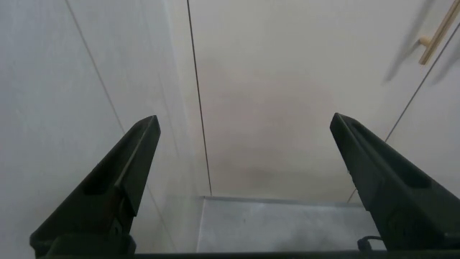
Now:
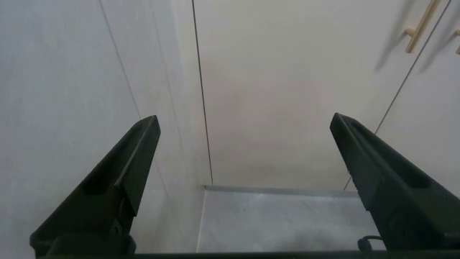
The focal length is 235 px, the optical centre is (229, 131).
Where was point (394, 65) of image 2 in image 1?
[406, 76]
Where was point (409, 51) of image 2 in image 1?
[423, 62]
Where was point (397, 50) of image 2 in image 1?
[408, 61]
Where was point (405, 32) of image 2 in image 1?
[419, 41]
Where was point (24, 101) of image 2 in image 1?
out of view
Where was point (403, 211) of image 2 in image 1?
on the gripper
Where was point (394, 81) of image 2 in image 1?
[404, 93]
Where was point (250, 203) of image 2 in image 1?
[250, 213]
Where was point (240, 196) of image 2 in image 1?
[240, 206]
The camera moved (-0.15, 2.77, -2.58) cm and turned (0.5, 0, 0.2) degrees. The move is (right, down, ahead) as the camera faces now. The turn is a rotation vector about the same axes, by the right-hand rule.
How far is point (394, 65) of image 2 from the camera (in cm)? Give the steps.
In image 1: (406, 76)
Lens distortion: small
Corrected for the turn = (406, 76) rotated by (-0.5, 0, -0.2) degrees = (405, 78)
Parallax in y = 78 − 65 = 13 px
Pixels from centre = 78 − 131 = -53 px
Depth = (focal length × move down − pixels from centre × move ahead) / parallax = (235 × 2.77 − (-53) × (-2.58)) / 13 = (650.95 − 136.74) / 13 = 514.21 / 13 = 39.6 cm
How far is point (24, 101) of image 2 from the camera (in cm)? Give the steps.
In image 1: out of view, so can't triangulate
Depth by eye ≈ 12.7 cm
